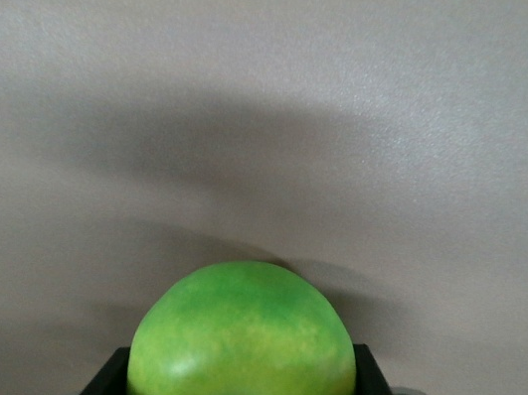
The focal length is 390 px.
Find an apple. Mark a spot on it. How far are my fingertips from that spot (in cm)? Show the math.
Where the fingertips would meet: at (243, 355), depth ≈ 16.4 cm
Apple: at (241, 367), depth ≈ 11.0 cm
Forward = object depth − fingertip depth = 11.0 − 16.4 = -5.4 cm
Right of the fingertips ≈ 0.3 cm
Down from the fingertips ≈ -1.6 cm
Total distance = √(forward² + right² + down²) = √((-5.4)² + 0.3² + (-1.6)²) = 5.6 cm
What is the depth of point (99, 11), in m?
0.149
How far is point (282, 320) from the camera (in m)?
0.116
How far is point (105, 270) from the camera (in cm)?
17.4
